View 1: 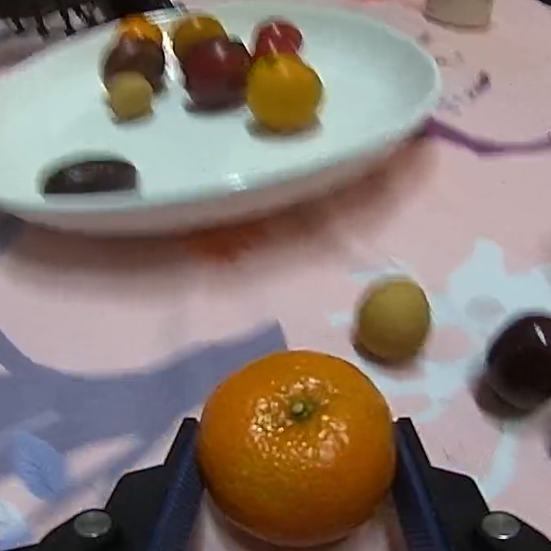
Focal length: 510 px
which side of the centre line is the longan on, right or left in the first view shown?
right

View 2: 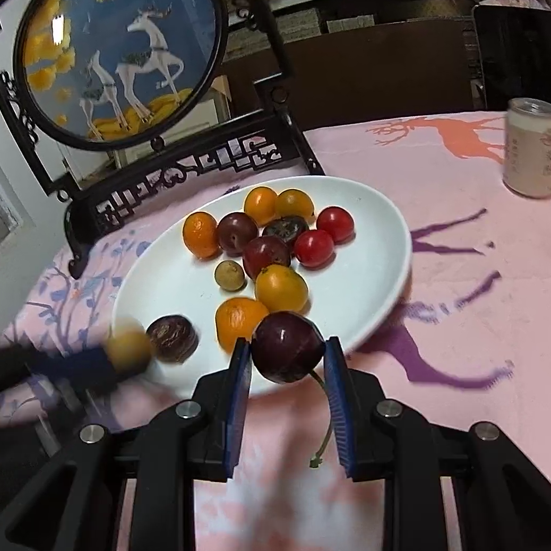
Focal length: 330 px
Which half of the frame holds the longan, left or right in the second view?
left

